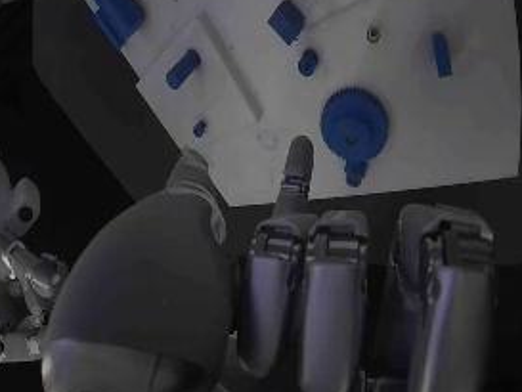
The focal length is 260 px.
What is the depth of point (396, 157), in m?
0.213
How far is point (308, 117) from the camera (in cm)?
24.4
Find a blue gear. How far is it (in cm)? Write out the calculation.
Location: (356, 125)
Edge pixels: (336, 94), (373, 157)
Size in pixels = sqrt((373 - 336)^2 + (157 - 94)^2) = 73 px
Physical size ≈ 5.5 cm
Distance = focal length * physical size / size in pixels = 260 * 5.5 / 73 = 19.6 cm
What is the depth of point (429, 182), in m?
0.206
